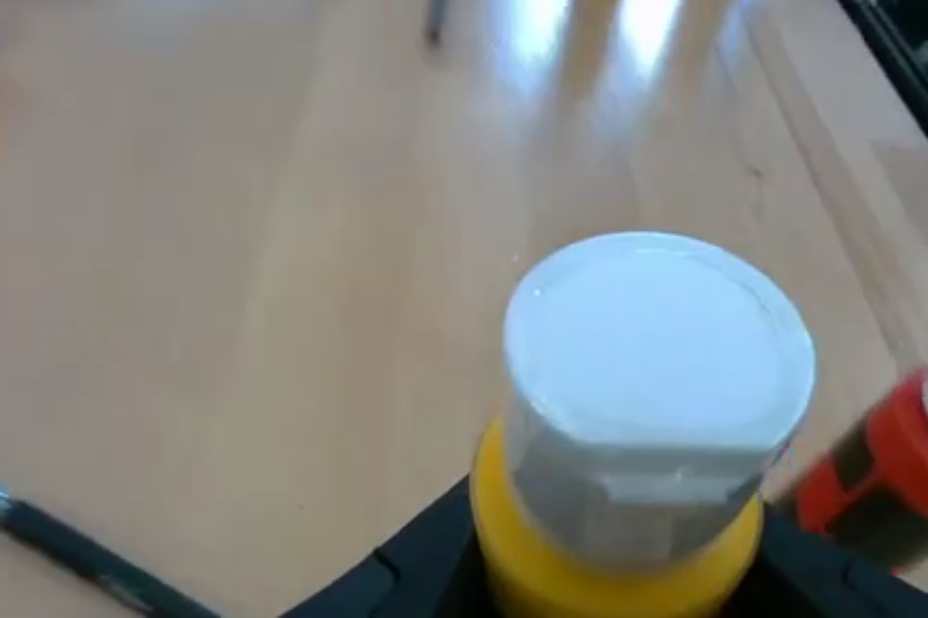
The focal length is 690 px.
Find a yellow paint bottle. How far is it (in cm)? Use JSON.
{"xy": [657, 340], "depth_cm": 5.8}
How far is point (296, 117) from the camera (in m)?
0.276
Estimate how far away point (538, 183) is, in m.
0.282
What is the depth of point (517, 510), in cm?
7.1
